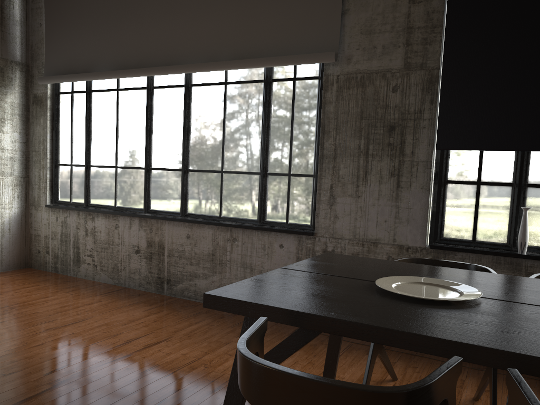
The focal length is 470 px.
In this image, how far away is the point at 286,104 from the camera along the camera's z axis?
5142mm

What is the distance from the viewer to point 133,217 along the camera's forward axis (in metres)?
6.14

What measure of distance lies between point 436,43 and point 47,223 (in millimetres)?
5766

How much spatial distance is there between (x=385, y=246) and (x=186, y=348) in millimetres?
2127

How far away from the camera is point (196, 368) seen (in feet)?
12.3

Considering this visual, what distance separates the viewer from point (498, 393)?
140 inches

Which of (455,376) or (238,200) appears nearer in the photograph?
(455,376)

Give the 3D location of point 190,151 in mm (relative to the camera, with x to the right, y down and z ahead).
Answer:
(-988, -816, 5782)

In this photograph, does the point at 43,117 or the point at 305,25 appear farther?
the point at 43,117

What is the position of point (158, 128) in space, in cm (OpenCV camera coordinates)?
(-142, -114, 599)

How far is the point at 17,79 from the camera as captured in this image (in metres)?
6.78

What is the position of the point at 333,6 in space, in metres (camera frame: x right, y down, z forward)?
(0.64, -2.12, 4.69)

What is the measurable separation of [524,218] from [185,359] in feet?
10.3

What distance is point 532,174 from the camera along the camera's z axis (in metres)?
4.08

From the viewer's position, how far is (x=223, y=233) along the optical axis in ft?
18.0

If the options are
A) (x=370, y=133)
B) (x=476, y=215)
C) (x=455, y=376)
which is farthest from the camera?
(x=370, y=133)

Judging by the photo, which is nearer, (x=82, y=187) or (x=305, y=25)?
(x=305, y=25)

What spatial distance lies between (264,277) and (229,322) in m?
2.51

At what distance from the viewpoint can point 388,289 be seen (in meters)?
2.34

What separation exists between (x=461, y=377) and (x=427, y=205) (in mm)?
1543

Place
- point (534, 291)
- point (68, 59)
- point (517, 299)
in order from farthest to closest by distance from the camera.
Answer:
point (68, 59), point (534, 291), point (517, 299)

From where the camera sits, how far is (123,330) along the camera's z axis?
456 cm

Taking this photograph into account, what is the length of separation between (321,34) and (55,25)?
13.4 feet
